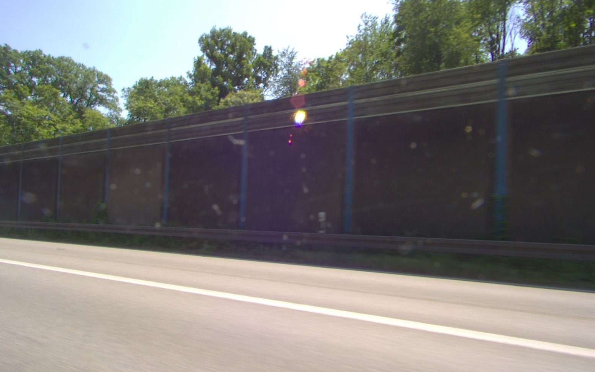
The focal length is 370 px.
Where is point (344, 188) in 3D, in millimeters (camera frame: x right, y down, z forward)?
(1436, 68, 11750)

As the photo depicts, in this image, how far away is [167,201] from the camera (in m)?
15.3

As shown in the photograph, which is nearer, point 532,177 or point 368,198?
point 532,177

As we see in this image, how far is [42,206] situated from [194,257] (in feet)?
46.5

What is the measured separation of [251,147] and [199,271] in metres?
5.89

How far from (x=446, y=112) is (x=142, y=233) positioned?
36.1 ft

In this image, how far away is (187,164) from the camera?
1481 cm

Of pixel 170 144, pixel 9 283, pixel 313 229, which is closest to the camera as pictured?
pixel 9 283

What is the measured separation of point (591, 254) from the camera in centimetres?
777

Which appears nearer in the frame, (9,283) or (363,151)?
(9,283)

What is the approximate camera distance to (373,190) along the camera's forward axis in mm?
11175

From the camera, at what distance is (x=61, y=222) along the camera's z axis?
18.0m

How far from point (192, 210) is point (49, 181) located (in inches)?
418

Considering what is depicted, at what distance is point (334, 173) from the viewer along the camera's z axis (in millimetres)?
11855

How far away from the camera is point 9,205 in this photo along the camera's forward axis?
2128cm

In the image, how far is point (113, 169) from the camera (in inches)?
672

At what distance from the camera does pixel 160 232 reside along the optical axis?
1335 cm

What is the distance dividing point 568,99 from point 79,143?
1976cm

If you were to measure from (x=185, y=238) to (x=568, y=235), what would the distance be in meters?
11.2

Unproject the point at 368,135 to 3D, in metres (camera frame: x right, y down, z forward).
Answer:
(2.11, -1.45, 11.43)

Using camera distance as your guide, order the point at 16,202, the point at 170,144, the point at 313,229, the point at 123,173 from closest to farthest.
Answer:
the point at 313,229 → the point at 170,144 → the point at 123,173 → the point at 16,202

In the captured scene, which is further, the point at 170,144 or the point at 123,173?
the point at 123,173

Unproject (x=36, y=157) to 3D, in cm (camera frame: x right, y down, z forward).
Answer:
(-1481, -154, 2040)
